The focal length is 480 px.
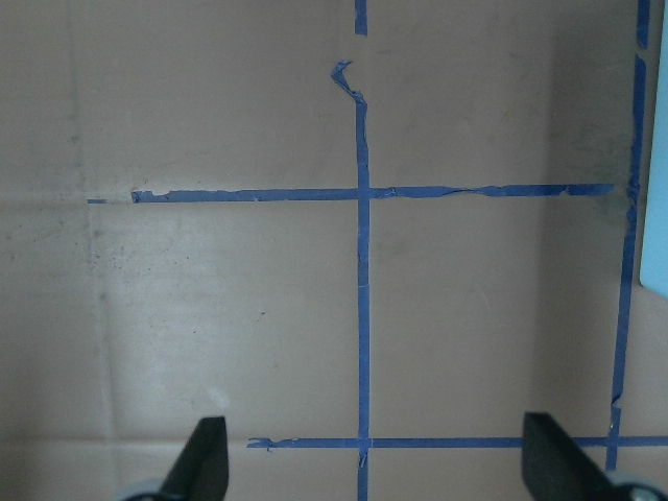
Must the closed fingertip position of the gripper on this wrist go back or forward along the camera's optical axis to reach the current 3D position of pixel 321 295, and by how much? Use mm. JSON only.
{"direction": "forward", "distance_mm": 289}

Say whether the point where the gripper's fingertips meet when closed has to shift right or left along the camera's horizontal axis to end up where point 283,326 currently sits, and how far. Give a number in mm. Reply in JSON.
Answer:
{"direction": "left", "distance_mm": 64}

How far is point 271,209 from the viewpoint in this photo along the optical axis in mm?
437

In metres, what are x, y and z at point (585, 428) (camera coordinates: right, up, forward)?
(0.236, -0.175, 0.464)

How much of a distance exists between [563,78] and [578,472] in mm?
386

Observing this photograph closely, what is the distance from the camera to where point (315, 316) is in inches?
17.81

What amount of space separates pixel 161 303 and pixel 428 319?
0.823 ft

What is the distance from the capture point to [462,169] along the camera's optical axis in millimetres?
428

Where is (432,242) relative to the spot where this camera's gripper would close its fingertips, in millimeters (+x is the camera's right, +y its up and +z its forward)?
(73, 64, 279)

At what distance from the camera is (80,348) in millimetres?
462

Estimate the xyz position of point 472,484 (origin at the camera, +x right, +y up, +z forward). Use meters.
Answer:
(0.130, -0.235, 0.476)

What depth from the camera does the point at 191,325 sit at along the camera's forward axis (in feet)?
1.496

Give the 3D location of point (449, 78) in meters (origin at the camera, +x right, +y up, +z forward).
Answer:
(0.094, 0.145, 0.416)

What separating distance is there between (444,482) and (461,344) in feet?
0.470

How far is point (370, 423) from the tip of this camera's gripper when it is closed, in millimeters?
328

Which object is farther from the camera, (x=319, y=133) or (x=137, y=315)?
(x=137, y=315)

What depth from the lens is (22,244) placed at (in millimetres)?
447

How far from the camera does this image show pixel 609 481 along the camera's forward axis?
0.113 m

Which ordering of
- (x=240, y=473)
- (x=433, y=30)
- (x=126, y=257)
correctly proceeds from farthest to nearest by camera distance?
(x=240, y=473), (x=126, y=257), (x=433, y=30)

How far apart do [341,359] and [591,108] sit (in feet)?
1.039

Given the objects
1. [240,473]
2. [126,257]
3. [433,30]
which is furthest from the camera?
[240,473]

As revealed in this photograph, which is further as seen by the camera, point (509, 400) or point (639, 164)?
point (509, 400)

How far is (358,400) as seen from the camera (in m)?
0.464

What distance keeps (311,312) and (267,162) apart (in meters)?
0.144

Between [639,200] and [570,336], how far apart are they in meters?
0.137

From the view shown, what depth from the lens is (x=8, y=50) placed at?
0.420 meters
